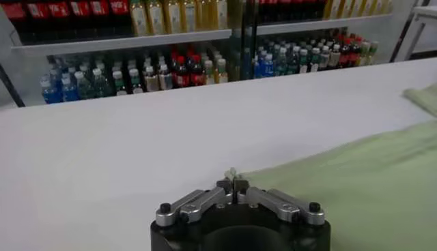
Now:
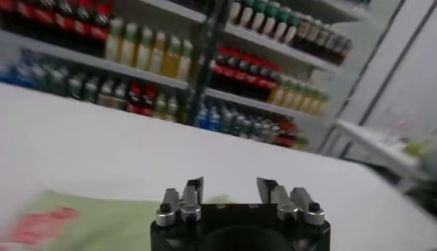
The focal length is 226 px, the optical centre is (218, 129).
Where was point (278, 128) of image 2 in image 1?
[339, 46]
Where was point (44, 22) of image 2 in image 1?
[60, 17]
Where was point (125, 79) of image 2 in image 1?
[162, 50]
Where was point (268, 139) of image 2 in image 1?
[331, 62]
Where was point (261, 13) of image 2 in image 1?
out of view
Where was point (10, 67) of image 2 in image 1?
[54, 81]
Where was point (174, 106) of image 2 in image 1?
[223, 61]
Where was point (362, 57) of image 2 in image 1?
out of view
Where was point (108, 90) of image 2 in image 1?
[151, 69]
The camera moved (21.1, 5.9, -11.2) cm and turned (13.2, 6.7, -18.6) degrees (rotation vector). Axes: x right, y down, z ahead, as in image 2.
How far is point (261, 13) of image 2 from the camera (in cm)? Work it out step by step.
Same point in image 1: out of view, so can't triangulate
Estimated depth ≈ 121.5 cm
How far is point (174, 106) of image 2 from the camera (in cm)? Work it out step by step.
Same point in image 1: (223, 61)
Lens distortion: small
With the camera's turn undone = (223, 61) rotated by (-13.2, -6.7, 18.6) degrees = (210, 115)
Shift in x = 210 − 174 = 36 px
Pixels from centre = 210 − 218 = -8 px
Depth = (focal length × move right − pixels from centre × move ahead) / shift = (226 × 21.1 − (-8) × (-11.2)) / 36 = (4768.6 − 89.6) / 36 = 4679 / 36 = 130.0 cm
